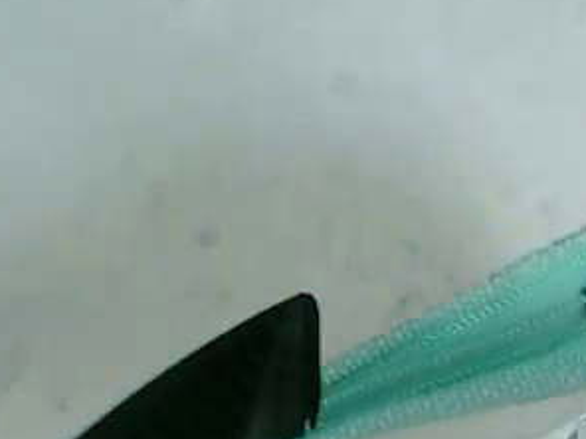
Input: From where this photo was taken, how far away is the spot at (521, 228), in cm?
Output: about 36.9 centimetres
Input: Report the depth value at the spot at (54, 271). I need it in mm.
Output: about 430 millimetres
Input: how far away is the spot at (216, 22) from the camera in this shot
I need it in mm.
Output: about 452 millimetres
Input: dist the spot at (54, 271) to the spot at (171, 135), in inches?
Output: about 3.3 inches
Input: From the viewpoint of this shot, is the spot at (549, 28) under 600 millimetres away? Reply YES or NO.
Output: YES
